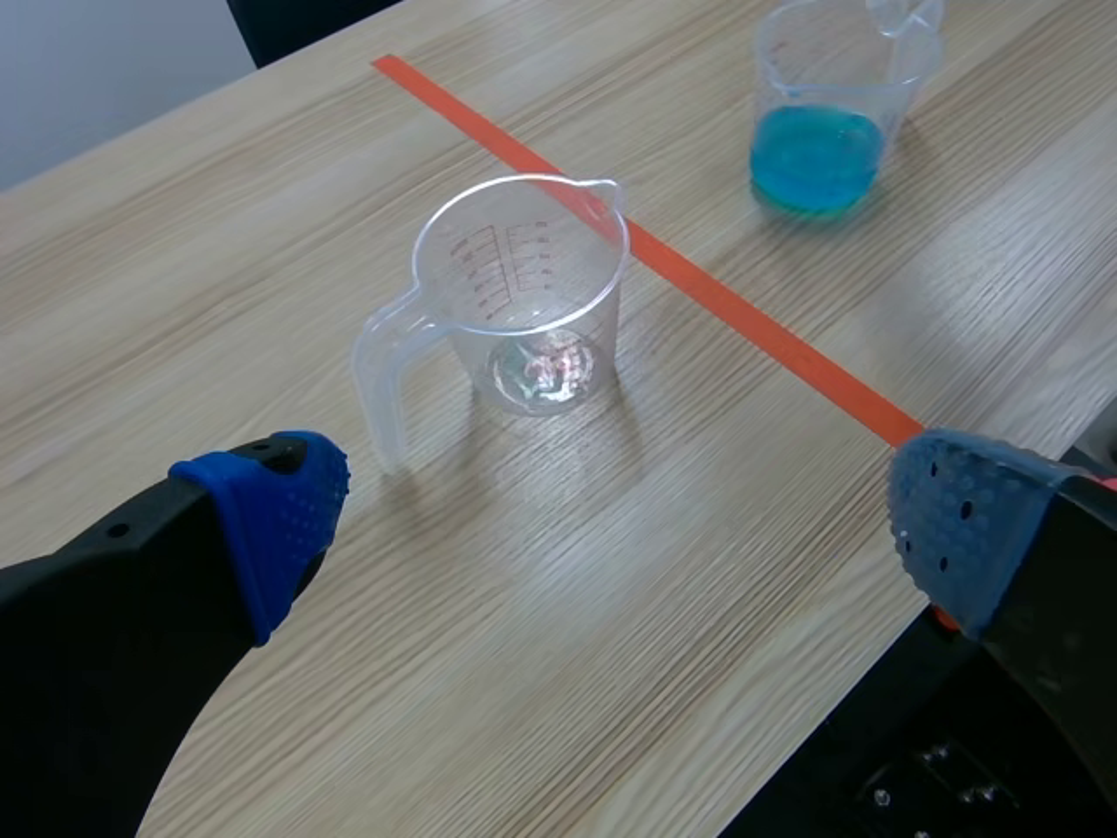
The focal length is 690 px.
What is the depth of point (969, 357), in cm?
35.0
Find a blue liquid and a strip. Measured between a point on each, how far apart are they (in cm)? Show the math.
Blue liquid: at (815, 156), depth: about 37.5 cm
Strip: at (789, 350), depth: about 36.0 cm
Gap in the image plane: about 11.1 cm
Depth gap = 37.5 - 36.0 = 1.5 cm
Total distance = sqrt(gap in the image plane^2 + depth gap^2) = sqrt(11.1^2 + 1.5^2) = 11.2 cm
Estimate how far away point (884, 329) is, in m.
0.364
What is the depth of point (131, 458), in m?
0.360
